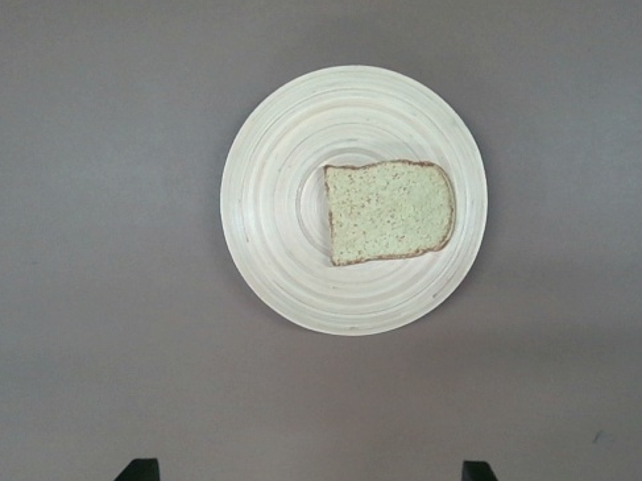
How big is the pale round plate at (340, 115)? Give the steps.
Physical span: about 29.9 cm
Edge pixels: (353, 66), (353, 334)
Span in pixels = 334 - 66 = 268 px
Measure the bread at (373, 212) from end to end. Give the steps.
Physical span: about 14.2 cm
Edge pixels: (329, 216), (453, 205)
Span in pixels = sqrt((453 - 329)^2 + (216 - 205)^2) = 124 px
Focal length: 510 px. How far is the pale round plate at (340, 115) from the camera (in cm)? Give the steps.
Distance from the camera = focal length * physical span / span in pixels = 510 * 29.9 / 268 = 56.9 cm
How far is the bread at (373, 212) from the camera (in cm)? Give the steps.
Distance from the camera = focal length * physical span / span in pixels = 510 * 14.2 / 124 = 58.4 cm
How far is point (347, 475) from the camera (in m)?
0.675
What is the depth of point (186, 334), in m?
0.651
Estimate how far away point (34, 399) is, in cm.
67.0
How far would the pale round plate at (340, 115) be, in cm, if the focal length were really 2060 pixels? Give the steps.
Distance from the camera = focal length * physical span / span in pixels = 2060 * 29.9 / 268 = 229.8 cm
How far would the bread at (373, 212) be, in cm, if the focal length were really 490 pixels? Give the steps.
Distance from the camera = focal length * physical span / span in pixels = 490 * 14.2 / 124 = 56.1 cm
